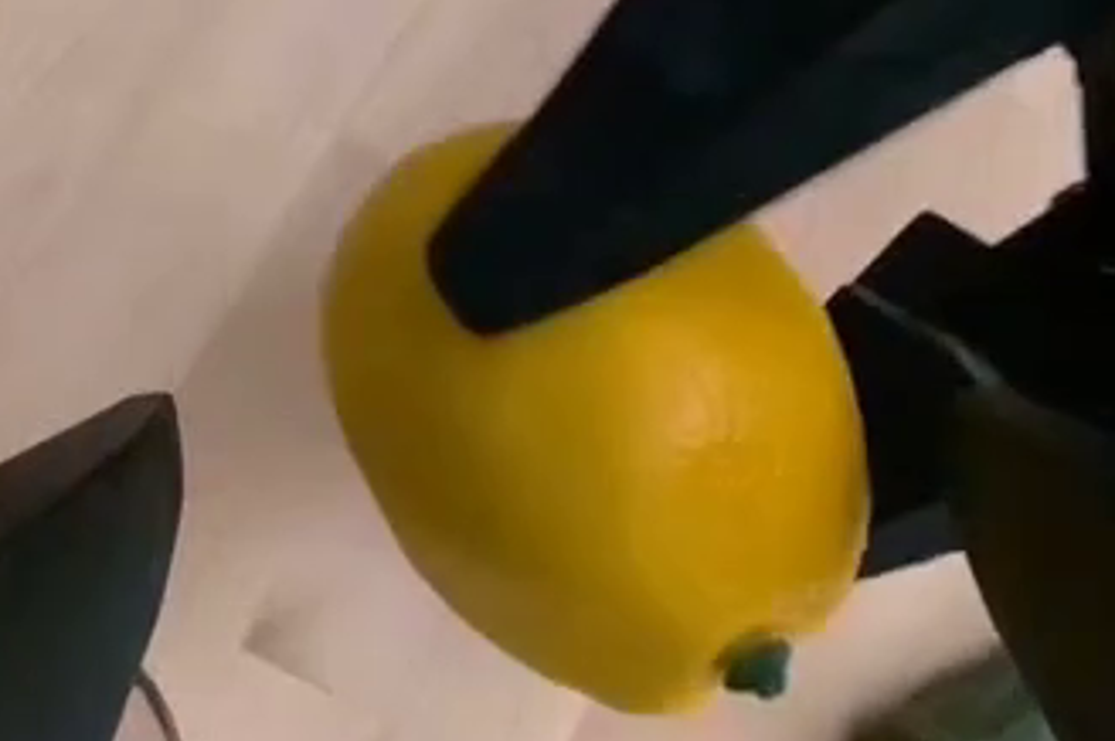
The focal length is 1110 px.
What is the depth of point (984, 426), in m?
0.101
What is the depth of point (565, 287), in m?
0.098
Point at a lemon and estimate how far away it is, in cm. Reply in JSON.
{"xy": [599, 436], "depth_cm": 9.9}
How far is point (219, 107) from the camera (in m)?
0.300
